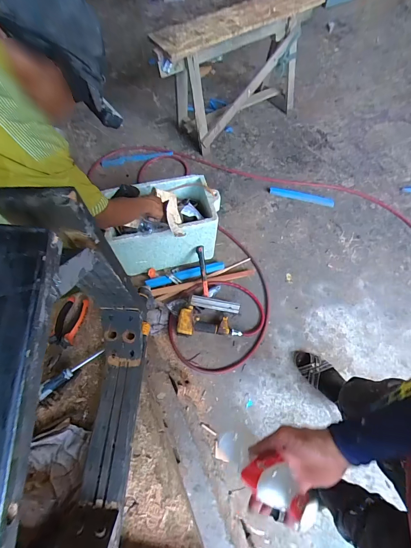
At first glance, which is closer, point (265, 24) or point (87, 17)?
point (87, 17)

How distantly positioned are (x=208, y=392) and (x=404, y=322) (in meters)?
0.857

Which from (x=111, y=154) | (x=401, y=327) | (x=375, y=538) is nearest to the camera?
(x=375, y=538)

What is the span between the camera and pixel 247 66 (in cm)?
208.7

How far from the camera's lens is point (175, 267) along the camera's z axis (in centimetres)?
126.9

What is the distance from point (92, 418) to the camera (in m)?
0.536

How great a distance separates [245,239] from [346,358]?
0.644 metres

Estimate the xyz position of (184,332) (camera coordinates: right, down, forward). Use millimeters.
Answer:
(-81, 222, 1113)

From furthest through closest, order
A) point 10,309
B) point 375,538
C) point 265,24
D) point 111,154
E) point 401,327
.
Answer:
point 111,154, point 265,24, point 401,327, point 375,538, point 10,309

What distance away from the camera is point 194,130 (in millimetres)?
1606

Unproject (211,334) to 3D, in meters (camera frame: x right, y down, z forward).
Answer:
(0.024, 0.241, 1.165)

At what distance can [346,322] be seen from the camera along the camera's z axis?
47.32 inches

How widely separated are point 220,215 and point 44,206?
1213mm

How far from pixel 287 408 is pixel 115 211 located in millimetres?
898

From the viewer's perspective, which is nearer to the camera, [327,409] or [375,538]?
[375,538]

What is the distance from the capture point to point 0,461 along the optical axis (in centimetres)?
16.8

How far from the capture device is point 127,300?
1.514 ft

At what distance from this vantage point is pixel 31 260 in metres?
0.190

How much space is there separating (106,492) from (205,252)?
916 millimetres

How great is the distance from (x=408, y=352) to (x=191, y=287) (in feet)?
2.945

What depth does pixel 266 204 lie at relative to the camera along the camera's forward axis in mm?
1438

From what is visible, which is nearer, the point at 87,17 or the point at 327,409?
the point at 87,17

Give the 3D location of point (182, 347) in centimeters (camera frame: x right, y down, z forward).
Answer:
(-8.9, 28.5, 114.4)
